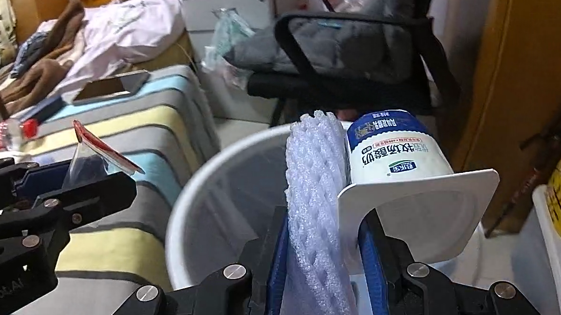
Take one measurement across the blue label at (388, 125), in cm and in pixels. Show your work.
Real span ≈ 3.4 cm
Opposite edges: (347, 135), (417, 119)
Apparent span = √((417 − 347)² + (135 − 119)²) = 72 px
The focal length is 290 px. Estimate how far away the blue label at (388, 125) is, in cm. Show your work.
Depth = focal length × real span / apparent span = 290 × 3.4 / 72 = 13.7 cm
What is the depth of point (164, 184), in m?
0.265
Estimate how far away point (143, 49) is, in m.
0.841
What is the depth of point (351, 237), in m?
0.101
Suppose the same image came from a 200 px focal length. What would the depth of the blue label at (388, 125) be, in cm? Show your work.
Depth = focal length × real span / apparent span = 200 × 3.4 / 72 = 9.4 cm
